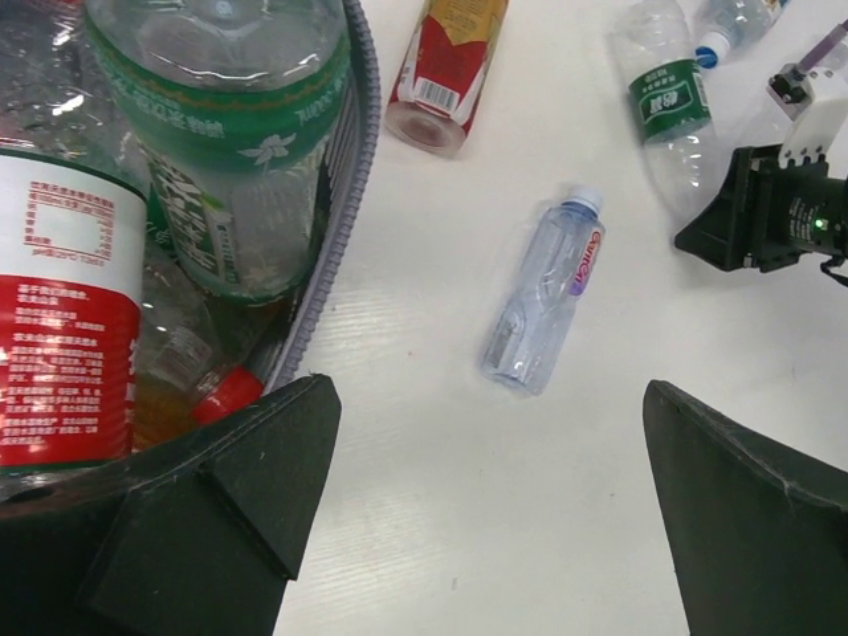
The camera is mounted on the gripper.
Prompt: Going left to right through the image, is the red-labelled bottle at (16, 305) the first of the red-labelled bottle at (16, 305) and the green-labelled bottle at (235, 133) you would count?
Response: yes

Prompt: Sorting detections by x ascending, would the red-labelled bottle at (16, 305) come after or before an object sitting exactly at the image centre?
Response: before

